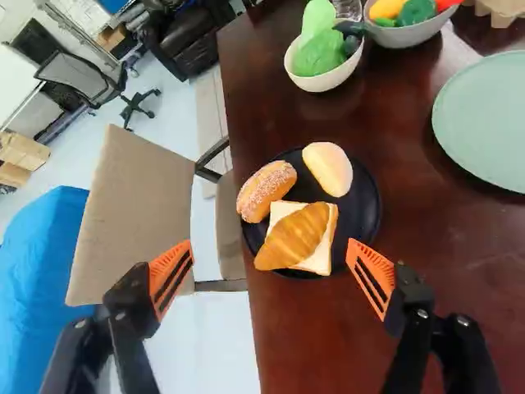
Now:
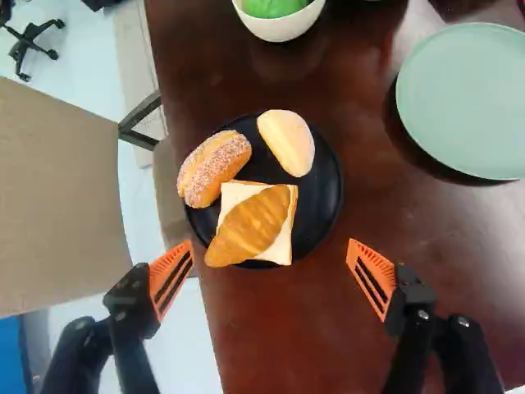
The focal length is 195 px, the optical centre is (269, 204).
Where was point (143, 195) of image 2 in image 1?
[205, 221]
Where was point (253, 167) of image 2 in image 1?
[298, 191]
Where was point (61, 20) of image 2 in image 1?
[158, 90]
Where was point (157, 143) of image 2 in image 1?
[220, 177]
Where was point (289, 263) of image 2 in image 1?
[328, 272]
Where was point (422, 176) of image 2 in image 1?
[469, 196]
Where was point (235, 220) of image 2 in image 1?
[280, 229]
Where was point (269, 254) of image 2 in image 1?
[310, 262]
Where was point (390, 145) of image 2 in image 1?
[430, 168]
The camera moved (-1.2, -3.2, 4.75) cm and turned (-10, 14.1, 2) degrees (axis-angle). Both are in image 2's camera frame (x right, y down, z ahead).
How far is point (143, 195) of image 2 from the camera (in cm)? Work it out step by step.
Match in image 1: (205, 221)
Lens distortion: small
Without the rotation = (205, 221) rotated by (10, -14.1, -2) degrees = (146, 190)
Parallax in y = 190 - 195 = -5 px, too small to triangulate
Depth by eye ≈ 118.1 cm
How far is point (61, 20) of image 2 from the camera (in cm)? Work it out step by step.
Match in image 1: (158, 90)
Lens distortion: too large to triangulate
Depth by eye ≈ 165.0 cm
